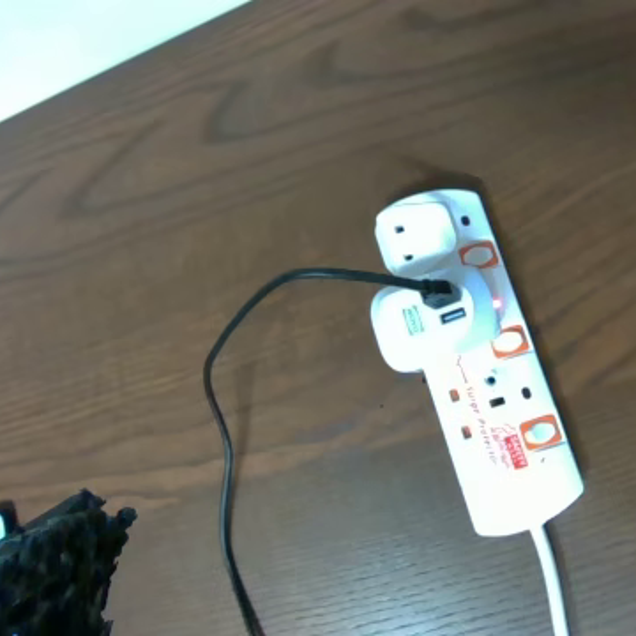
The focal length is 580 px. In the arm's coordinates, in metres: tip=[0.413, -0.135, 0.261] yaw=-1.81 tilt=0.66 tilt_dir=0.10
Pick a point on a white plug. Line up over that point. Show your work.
White plug: at (416, 331)
Going straight down, the gripper lands at: (483, 456)
Gap right in the picture ≈ -0.032 m
Gap up in the picture ≈ 0.067 m
Picture right, in the arm's axes = (cos(yaw), sin(yaw)) = (cos(-1.81), sin(-1.81)) = (-0.237, -0.972)
Picture up, in the arm's axes = (-sin(yaw), cos(yaw)) = (0.972, -0.237)
Move = gap right · picture right + gap up · picture up = -0.032 · (-0.237, -0.972) + 0.067 · (0.972, -0.237) = (0.073, 0.015) m
Target = tip + move = (0.413, -0.135) + (0.073, 0.015) = (0.486, -0.120) m
Length of the move = √(0.073² + 0.015²) = 0.075 m
Lined up already (within 0.02 m)? 0.075 ≥ 0.02, so no
